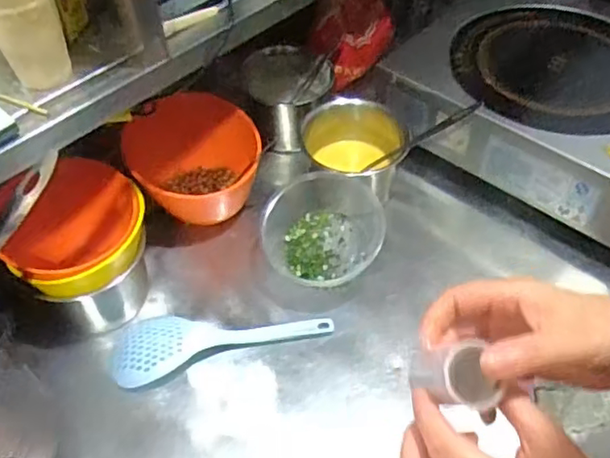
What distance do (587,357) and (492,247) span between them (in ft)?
1.588

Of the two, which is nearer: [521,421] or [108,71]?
[521,421]

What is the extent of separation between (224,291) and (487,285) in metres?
0.414

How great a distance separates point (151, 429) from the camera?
61.3 cm

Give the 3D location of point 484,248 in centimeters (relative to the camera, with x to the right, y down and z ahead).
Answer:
(24.1, 2.6, 80.8)

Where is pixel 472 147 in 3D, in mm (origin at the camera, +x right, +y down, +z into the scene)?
(217, -105, 780)

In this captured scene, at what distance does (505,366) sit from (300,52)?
2.246 ft

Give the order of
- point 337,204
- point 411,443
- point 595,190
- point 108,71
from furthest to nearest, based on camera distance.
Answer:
point 337,204 > point 595,190 > point 108,71 > point 411,443

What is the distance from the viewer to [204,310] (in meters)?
0.714

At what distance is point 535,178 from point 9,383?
0.608 metres

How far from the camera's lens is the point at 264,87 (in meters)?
0.889

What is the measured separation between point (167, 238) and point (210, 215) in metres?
0.123

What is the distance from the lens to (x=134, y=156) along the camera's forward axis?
0.757 m

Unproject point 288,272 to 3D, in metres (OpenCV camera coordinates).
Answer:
(-0.019, 0.052, 0.729)

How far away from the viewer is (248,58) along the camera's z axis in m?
0.864

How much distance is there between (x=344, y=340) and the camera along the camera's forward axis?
67.4cm

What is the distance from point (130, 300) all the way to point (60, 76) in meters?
0.293

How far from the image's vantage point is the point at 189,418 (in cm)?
62.5

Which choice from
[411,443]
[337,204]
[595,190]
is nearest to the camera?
[411,443]

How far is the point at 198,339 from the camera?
0.656 meters

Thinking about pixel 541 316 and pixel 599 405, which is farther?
pixel 599 405

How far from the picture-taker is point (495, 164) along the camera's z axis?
0.772 meters

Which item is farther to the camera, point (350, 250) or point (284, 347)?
point (350, 250)
